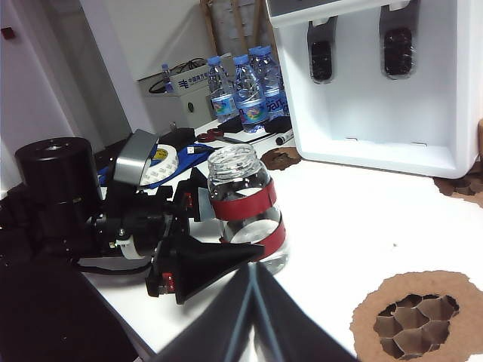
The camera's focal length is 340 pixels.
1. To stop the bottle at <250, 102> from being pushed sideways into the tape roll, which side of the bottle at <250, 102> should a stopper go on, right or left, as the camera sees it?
Left
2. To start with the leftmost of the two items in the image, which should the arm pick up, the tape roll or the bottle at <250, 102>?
The tape roll
